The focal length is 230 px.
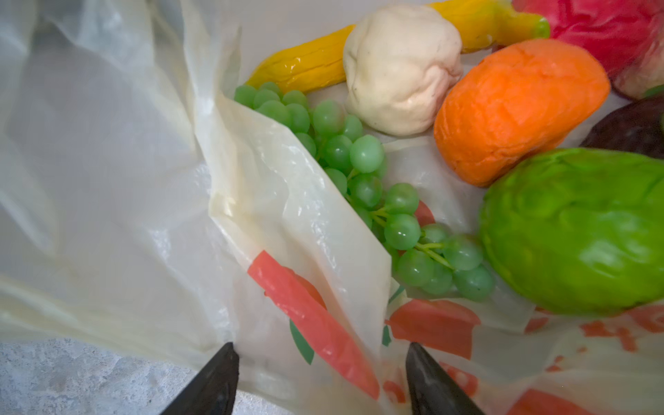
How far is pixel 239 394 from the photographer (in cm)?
14.1

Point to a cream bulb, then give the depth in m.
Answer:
(402, 68), 0.123 m

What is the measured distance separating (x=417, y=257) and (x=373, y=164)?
0.187ft

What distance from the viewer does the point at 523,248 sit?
108 millimetres

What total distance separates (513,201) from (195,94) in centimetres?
13.9

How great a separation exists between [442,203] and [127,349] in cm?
23.1

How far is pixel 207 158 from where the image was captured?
0.079 metres

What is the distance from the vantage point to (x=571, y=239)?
0.093 metres

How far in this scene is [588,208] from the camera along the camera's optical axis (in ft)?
0.297

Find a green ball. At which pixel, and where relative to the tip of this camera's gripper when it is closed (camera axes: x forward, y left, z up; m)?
(582, 230), offset (-0.005, -0.101, 0.046)

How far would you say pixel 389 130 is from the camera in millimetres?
153

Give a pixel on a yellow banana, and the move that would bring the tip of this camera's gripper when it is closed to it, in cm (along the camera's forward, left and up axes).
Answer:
(298,66), offset (7.3, 1.8, 15.3)

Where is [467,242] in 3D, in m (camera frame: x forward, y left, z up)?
(0.131, -0.081, -0.013)

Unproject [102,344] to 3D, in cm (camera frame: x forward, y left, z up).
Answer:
(16.3, 15.4, -8.2)

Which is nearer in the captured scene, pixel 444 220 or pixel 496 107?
pixel 496 107

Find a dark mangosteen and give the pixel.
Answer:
[632, 132]

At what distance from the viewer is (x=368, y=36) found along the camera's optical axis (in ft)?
0.416

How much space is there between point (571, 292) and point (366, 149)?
10.8 centimetres

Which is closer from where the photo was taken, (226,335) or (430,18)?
(226,335)

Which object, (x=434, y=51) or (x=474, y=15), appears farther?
(x=474, y=15)

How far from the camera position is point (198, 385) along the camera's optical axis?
0.066 metres
